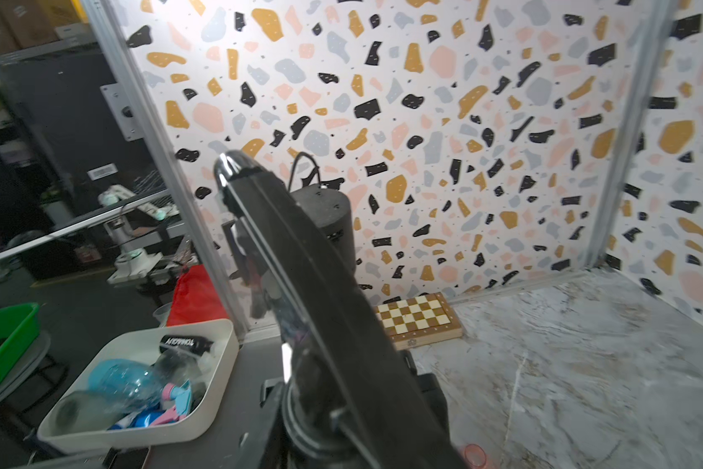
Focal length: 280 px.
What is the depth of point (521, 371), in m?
0.57
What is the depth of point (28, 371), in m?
0.94
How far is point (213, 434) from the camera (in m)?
0.57
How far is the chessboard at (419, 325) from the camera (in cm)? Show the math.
Actual size ≈ 11.8 cm
Edge pixels: (413, 298), (424, 344)
Apparent size = √((424 − 413)² + (344 − 298)²) = 47 px
Distance from the camera = focal length × actual size / apparent size = 280 × 11.8 / 47 = 70.3 cm
